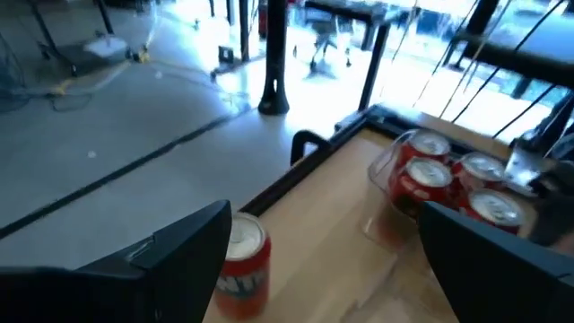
far object the spot at pixel column 533, row 162 vs the spot at pixel column 233, row 200 ... The spot at pixel column 233, row 200
the spot at pixel column 34, row 101 camera range ... 2.11 m
depth of the spot at pixel column 421, row 271 ... 0.39 m
